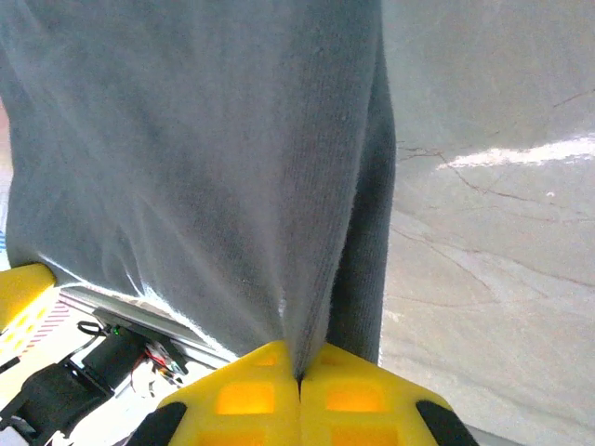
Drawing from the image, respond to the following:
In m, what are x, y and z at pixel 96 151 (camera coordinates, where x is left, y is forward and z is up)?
(0.100, 0.184, 0.037)

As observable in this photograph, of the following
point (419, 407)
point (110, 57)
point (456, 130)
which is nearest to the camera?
point (419, 407)

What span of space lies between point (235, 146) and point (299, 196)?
0.043 meters

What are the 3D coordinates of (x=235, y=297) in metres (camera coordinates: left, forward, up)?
(0.023, 0.144, -0.029)

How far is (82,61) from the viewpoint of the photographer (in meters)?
0.168

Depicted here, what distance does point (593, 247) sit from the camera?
4.10 inches

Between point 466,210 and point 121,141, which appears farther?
point 121,141

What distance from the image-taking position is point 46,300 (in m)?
0.225

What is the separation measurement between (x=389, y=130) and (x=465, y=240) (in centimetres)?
4.8

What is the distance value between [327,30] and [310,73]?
0.47 inches

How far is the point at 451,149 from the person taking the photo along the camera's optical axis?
109 millimetres

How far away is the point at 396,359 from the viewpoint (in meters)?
0.194

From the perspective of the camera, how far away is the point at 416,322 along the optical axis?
0.167 meters

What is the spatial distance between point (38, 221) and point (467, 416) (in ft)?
0.904

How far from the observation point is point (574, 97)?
86 mm

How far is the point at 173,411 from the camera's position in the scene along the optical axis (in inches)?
2.38

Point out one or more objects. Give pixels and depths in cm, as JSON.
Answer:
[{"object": "cloth", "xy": [186, 139], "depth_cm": 14.8}]

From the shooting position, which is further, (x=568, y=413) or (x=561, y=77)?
(x=568, y=413)
